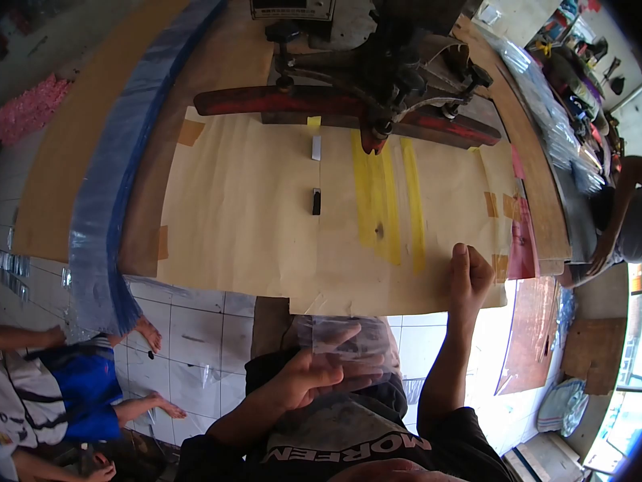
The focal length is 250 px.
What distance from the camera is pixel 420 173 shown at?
36.0 cm

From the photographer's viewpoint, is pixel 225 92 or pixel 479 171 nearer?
pixel 225 92

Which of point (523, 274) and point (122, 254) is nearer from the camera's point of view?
point (122, 254)

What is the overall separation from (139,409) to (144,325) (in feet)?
1.674

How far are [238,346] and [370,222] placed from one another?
1.157 m

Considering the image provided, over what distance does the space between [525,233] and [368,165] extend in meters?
0.356

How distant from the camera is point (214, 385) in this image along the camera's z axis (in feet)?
3.653

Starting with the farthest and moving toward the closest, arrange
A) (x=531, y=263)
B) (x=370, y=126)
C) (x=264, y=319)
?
(x=264, y=319)
(x=531, y=263)
(x=370, y=126)

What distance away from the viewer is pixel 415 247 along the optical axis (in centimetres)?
33.3

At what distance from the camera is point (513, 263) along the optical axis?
1.170 feet

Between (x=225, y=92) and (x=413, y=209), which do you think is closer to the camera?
(x=225, y=92)

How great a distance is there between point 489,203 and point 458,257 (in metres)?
0.192

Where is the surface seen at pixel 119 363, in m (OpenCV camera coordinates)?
(-1.320, 0.803, 1.081)

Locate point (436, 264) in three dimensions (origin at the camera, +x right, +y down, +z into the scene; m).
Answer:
(0.168, 0.033, 0.332)

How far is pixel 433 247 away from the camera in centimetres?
33.6

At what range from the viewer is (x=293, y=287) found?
29.9 cm

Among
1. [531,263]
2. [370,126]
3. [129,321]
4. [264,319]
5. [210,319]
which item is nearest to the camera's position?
[370,126]

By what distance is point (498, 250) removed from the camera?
0.355 metres

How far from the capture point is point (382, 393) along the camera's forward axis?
1.368 feet

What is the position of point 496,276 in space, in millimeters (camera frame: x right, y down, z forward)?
(306, 59, 350)

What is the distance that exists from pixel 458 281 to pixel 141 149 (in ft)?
1.649

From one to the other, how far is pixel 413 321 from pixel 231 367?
1068 millimetres

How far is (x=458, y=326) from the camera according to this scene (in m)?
0.283
